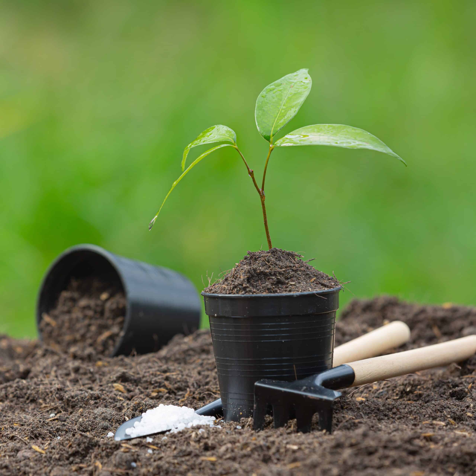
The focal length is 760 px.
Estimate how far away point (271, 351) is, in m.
0.425
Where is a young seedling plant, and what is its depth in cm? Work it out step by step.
Pixel: (273, 122)
Endpoints: (183, 156), (373, 135)
Size in pixels = √((373 - 183)² + (156 - 135)²) = 191 px
Physical size ≈ 11.1 cm
Distance = focal length · physical size / size in pixels = 760 · 11.1 / 191 = 44.2 cm
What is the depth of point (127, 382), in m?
0.548
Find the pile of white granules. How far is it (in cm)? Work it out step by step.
Pixel: (168, 420)
Endpoints: (125, 431), (213, 416)
Size in pixels = √((213 - 125)² + (431 - 416)²) = 89 px
Physical size ≈ 5.1 cm
Distance = focal length · physical size / size in pixels = 760 · 5.1 / 89 = 43.6 cm
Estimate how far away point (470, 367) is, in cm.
54.9
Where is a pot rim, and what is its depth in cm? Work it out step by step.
Pixel: (271, 294)
Endpoints: (202, 295), (342, 287)
Size in pixels = √((342 - 202)² + (295 - 287)²) = 140 px
Physical size ≈ 7.8 cm
Distance = focal length · physical size / size in pixels = 760 · 7.8 / 140 = 42.3 cm
